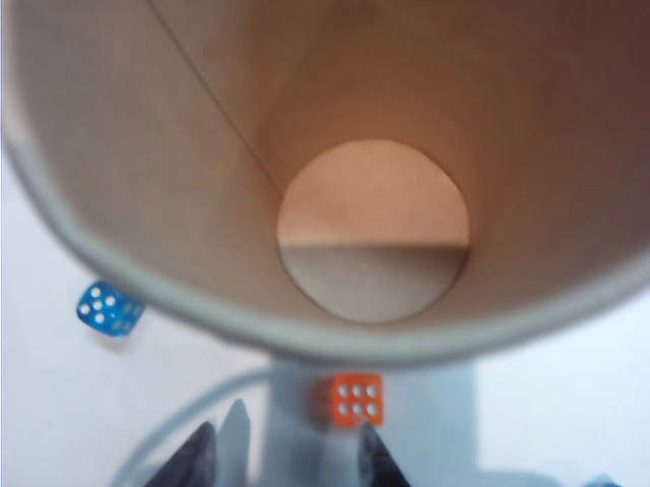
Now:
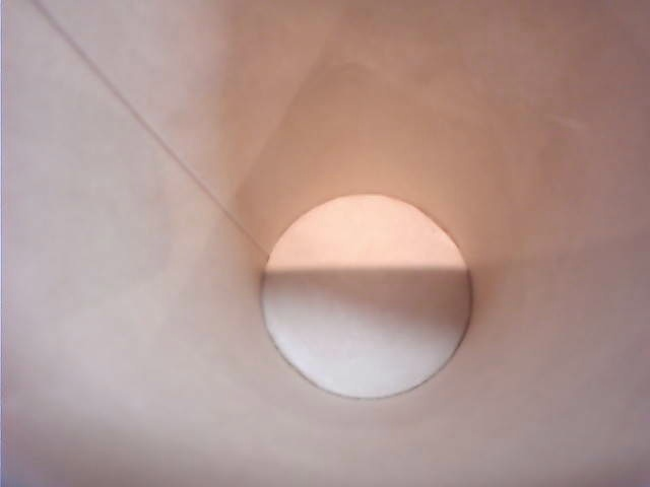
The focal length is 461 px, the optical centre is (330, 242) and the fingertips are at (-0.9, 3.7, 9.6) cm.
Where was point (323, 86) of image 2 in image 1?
[342, 26]
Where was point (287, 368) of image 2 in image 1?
[301, 295]
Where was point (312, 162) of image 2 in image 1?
[327, 103]
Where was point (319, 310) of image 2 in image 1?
[329, 247]
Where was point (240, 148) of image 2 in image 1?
[264, 83]
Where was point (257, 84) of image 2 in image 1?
[283, 20]
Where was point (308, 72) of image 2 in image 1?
[329, 11]
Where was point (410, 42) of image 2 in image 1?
out of view
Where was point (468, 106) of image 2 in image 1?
[475, 45]
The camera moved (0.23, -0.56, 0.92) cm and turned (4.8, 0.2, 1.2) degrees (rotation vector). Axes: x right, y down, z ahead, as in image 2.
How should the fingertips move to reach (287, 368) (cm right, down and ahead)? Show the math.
Same point in image 1: (301, 295)
Lens distortion: small
Without the rotation = (301, 295) rotated by (-4.8, -0.2, -1.2) degrees = (301, 335)
Parallax in y = 335 - 368 = -33 px
Pixels from centre = 335 - 242 = 93 px
Depth = (focal length · move down - pixels from centre · move ahead) / parallax = (461 · (-0.56) - 93 · 0.92) / (-33) = (-258.16 - 85.56) / (-33) = -343.72 / (-33) = 10.4 cm
Right of the camera = (x - centre x) · depth / focal length = (287 - 330) · 10.4 / 461 = -1.0 cm
Down from the camera = (y - centre y) · depth / focal length = (368 - 242) · 10.4 / 461 = 2.8 cm
Offset = (right, down, depth) - fingertips = (-1.0, 2.8, 10.4) - (-0.9, 3.7, 9.6) = (-0.1, -0.9, 0.8) cm
Between the fingers? maybe
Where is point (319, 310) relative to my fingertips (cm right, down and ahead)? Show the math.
Same point in image 1: (329, 247)
Lens distortion: small
Without the rotation = (329, 247) rotated by (-4.8, -0.2, -1.2) degrees = (328, 286)
Parallax in y = 286 - 310 = -24 px
Pixels from centre = 286 - 242 = 44 px
Depth = (focal length · move down - pixels from centre · move ahead) / parallax = (461 · (-0.56) - 44 · 0.92) / (-24) = (-258.16 - 40.48) / (-24) = -298.64 / (-24) = 12.4 cm
Right of the camera = (x - centre x) · depth / focal length = (319 - 330) · 12.4 / 461 = -0.3 cm
Down from the camera = (y - centre y) · depth / focal length = (310 - 242) · 12.4 / 461 = 1.8 cm
Offset = (right, down, depth) - fingertips = (-0.3, 1.8, 12.4) - (-0.9, 3.7, 9.6) = (0.6, -1.9, 2.8) cm
Between the fingers? no
